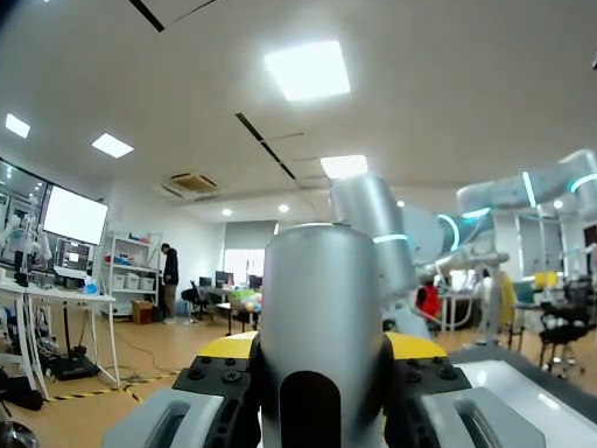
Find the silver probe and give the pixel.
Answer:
(321, 279)

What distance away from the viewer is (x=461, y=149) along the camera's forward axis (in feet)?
8.533

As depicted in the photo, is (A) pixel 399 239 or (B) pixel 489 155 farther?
(B) pixel 489 155

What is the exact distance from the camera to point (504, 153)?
7.896ft

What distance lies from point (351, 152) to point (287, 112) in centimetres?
108.7

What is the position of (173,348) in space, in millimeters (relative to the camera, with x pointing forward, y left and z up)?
(2591, 1656, -1559)

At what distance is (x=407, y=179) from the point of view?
141.22 inches

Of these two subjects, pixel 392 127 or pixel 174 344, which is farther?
pixel 174 344

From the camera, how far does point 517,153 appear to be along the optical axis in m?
2.310

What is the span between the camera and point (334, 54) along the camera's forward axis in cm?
153.3

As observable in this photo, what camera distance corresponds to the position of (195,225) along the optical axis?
18.397 feet

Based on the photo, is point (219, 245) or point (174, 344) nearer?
point (174, 344)

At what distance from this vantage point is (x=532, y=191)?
1.442ft

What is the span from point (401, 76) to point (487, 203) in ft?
5.642

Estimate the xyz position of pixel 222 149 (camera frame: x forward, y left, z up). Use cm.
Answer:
(309.0, 103.3, 98.1)

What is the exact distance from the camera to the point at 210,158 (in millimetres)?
3296

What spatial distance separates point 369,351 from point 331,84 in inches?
86.16

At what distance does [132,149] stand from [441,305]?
19.323 feet
